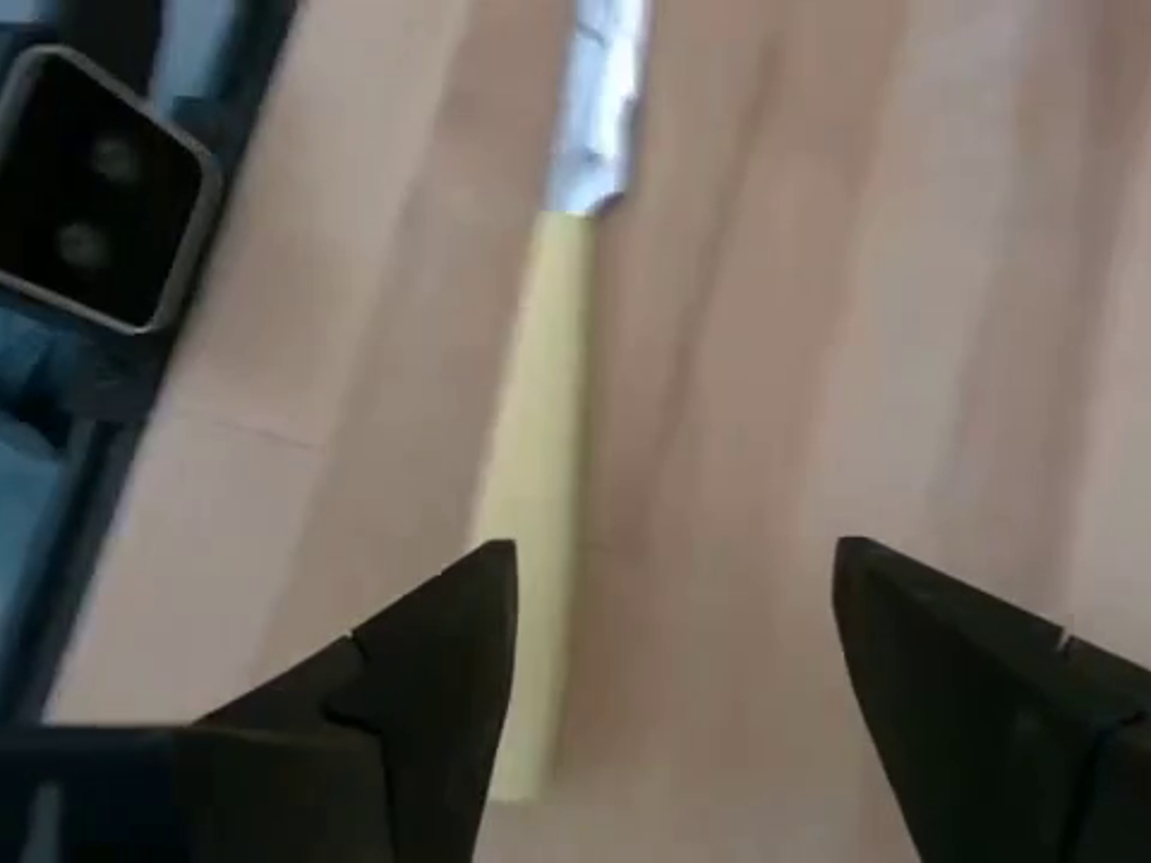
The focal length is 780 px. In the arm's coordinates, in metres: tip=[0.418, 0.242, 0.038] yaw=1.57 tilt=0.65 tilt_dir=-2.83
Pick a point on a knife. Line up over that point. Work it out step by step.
Knife: pixel (533, 466)
Going straight down, the gripper lands at: (701, 586)
Gap right in the picture ≈ -0.032 m
Gap up in the picture ≈ 0.024 m
Picture right, in the arm's axes = (cos(yaw), sin(yaw)) = (cos(1.57), sin(1.57)) = (0.001, 1.000)
Picture up, in the arm's axes = (-sin(yaw), cos(yaw)) = (-1.000, 0.001)
Move = gap right · picture right + gap up · picture up = -0.032 · (0.001, 1.000) + 0.024 · (-1.000, 0.001) = (-0.024, -0.032) m
Target = tip + move = (0.418, 0.242) + (-0.024, -0.032) = (0.394, 0.210) m
Distance to move = √((-0.024)² + (-0.032)²) = 0.040 m
Lined up already (within 0.02 m)? 0.040 ≥ 0.02, so no
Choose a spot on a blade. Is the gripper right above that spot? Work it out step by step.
Blade: pixel (603, 85)
Going straight down, the gripper lands at: (701, 586)
Gap right in the picture ≈ -0.017 m
Gap up in the picture ≈ 0.109 m
Picture right, in the arm's axes = (cos(yaw), sin(yaw)) = (cos(1.57), sin(1.57)) = (0.001, 1.000)
Picture up, in the arm's axes = (-sin(yaw), cos(yaw)) = (-1.000, 0.001)
Move = gap right · picture right + gap up · picture up = -0.017 · (0.001, 1.000) + 0.109 · (-1.000, 0.001) = (-0.109, -0.017) m
Target = tip + move = (0.418, 0.242) + (-0.109, -0.017) = (0.309, 0.225) m
Distance to move = √((-0.109)² + (-0.017)²) = 0.110 m
Lined up (within 0.02 m)? 0.110 ≥ 0.02, so no
